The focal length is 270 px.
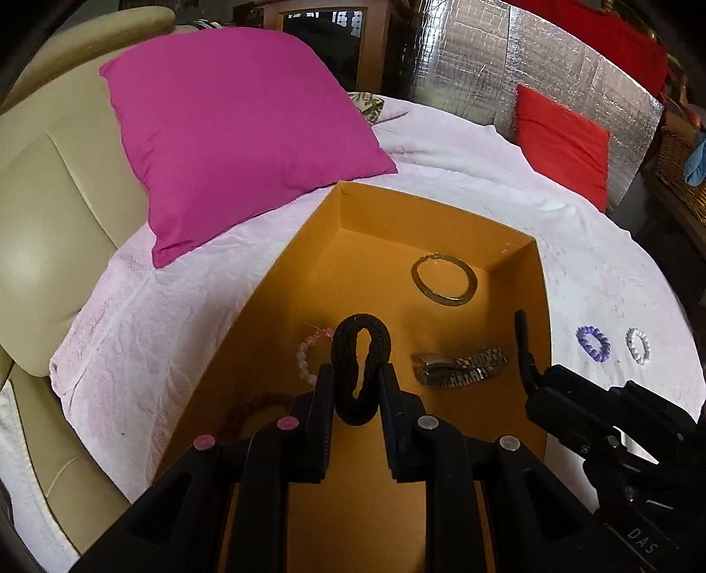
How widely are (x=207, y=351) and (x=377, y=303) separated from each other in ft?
0.49

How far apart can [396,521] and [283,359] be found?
142mm

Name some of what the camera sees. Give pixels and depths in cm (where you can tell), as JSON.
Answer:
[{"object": "silver foil panel", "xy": [485, 57]}, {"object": "cream leather headboard", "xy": [48, 211]}, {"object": "metal watch band", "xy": [459, 373]}, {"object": "open orange box", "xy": [542, 310], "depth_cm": 16.8}, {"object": "magenta pillow", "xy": [238, 128], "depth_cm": 24.1}, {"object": "white bead bracelet", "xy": [638, 345]}]

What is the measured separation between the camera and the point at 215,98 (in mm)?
219

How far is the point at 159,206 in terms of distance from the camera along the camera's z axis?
0.22 meters

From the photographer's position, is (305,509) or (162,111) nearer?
(305,509)

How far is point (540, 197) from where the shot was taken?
44.9 cm

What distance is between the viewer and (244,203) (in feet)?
0.91

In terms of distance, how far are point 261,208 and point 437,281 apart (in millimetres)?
218

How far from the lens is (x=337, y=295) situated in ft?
0.77

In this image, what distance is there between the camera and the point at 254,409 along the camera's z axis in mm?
174

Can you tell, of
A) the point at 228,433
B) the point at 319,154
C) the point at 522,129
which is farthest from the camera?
the point at 522,129

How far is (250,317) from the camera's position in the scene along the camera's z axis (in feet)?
0.54

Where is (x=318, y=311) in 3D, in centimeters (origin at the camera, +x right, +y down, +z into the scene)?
(-2.8, 0.7, 22.4)

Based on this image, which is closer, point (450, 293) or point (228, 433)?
point (228, 433)

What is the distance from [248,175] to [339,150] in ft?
0.46

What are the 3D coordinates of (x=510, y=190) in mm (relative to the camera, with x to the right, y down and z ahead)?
(316, -225, 440)

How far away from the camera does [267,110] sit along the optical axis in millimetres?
259
